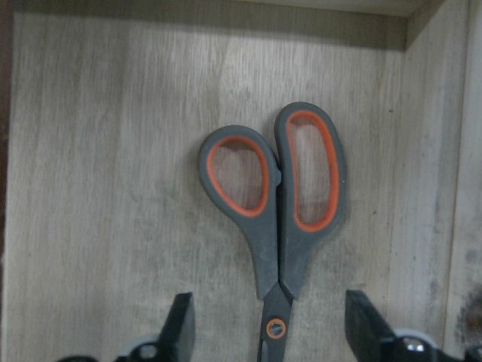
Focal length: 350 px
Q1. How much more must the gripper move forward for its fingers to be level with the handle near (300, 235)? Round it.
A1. 3 centimeters

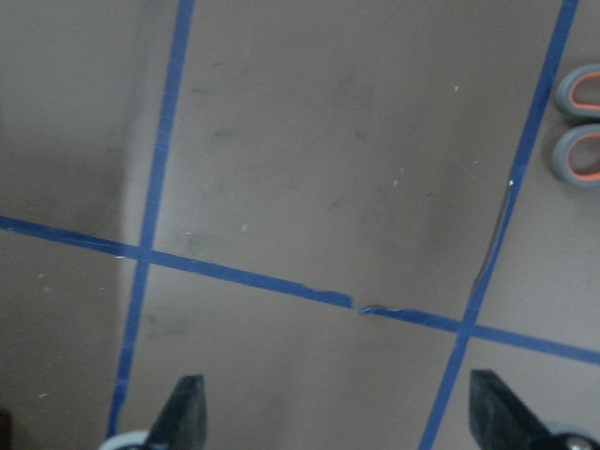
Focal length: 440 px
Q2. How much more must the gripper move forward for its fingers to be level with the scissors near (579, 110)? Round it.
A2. 13 centimeters

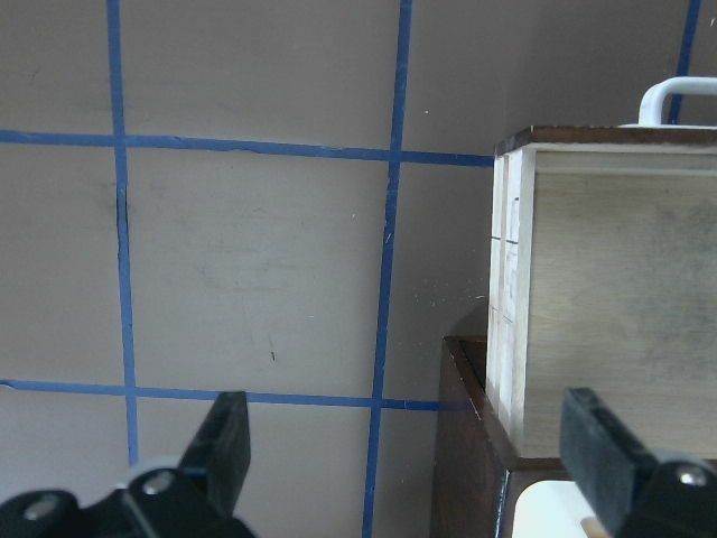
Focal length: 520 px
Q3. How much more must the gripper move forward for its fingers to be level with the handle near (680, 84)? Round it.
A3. 19 centimeters

